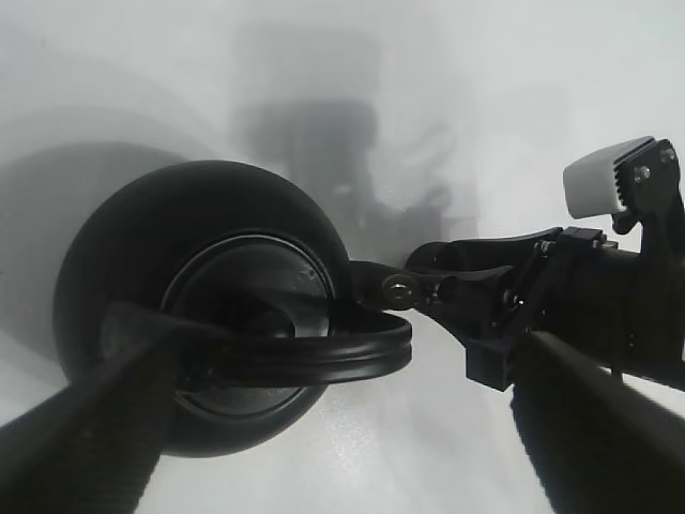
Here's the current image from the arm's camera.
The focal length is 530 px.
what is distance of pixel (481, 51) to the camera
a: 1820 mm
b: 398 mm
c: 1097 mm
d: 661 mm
b
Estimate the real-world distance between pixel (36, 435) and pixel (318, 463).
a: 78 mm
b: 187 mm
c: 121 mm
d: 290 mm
d
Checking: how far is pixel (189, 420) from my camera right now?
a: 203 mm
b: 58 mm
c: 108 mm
a
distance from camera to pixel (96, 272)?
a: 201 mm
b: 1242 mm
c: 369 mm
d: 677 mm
a
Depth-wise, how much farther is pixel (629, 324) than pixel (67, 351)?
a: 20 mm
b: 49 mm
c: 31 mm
c
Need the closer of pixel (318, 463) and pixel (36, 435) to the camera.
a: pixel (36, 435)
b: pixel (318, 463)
a
